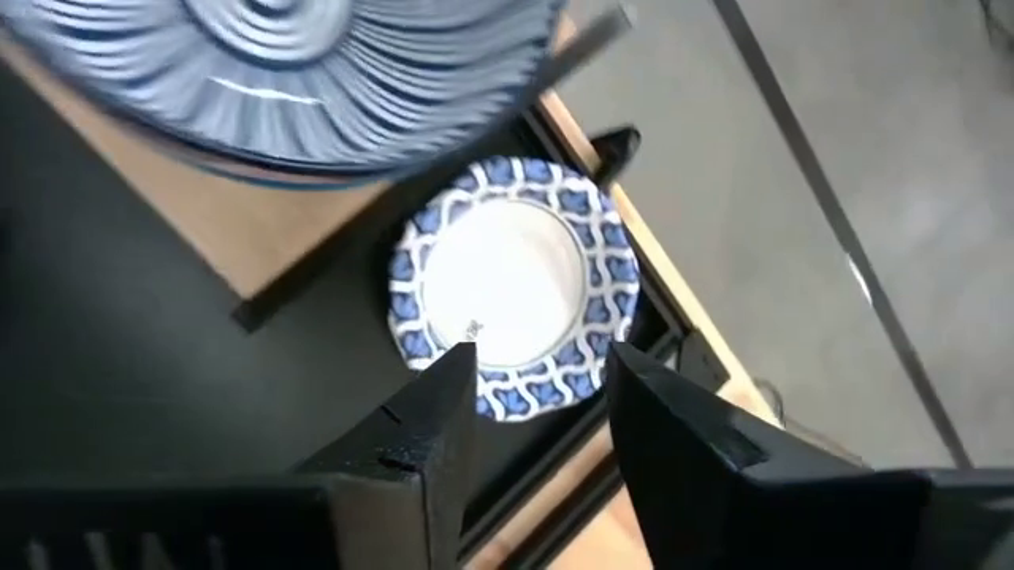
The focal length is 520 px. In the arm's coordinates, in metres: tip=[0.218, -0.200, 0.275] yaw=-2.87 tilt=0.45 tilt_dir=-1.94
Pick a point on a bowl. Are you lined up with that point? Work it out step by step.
Bowl: pixel (514, 285)
Spot straight below the gripper: (418, 308)
Error right in the picture ≈ 0.079 m
Error up in the picture ≈ 0.015 m
Picture right, in the arm's axes = (cos(yaw), sin(yaw)) = (cos(-2.87), sin(-2.87)) = (-0.963, -0.268)
Picture up, in the arm's axes = (-sin(yaw), cos(yaw)) = (0.268, -0.963)
Move = error right × picture right + error up × picture up = 0.079 × (-0.963, -0.268) + 0.015 × (0.268, -0.963) = (-0.072, -0.036) m
Goal = tip + move = (0.218, -0.200) + (-0.072, -0.036) = (0.146, -0.236) m
Length of the move = √((-0.072)² + (-0.036)²) = 0.080 m
Lined up (within 0.02 m)? 0.080 ≥ 0.02, so no
